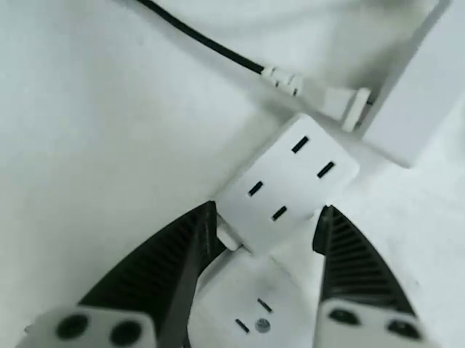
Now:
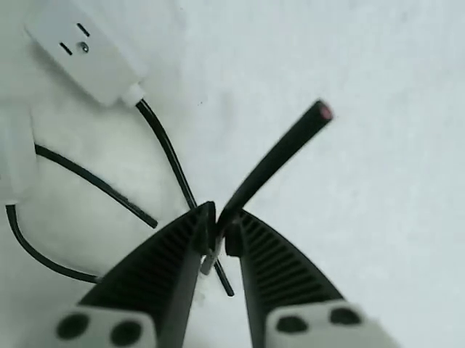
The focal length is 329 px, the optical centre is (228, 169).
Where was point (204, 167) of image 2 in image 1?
out of view
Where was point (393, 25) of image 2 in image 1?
out of view
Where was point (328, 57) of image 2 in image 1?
out of view
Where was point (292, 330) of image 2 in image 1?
on the gripper
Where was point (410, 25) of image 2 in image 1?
out of view
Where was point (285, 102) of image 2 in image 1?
out of view
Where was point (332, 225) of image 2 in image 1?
out of view
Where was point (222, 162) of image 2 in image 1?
out of view
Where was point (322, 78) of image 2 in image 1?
out of view
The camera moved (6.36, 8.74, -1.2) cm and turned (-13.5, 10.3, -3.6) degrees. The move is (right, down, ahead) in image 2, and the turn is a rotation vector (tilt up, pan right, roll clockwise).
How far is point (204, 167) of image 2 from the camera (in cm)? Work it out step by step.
Same point in image 1: out of view, so can't triangulate
Depth ≈ 18.5 cm
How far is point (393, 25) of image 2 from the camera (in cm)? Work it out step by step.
Same point in image 1: out of view, so can't triangulate
Depth ≈ 15.9 cm
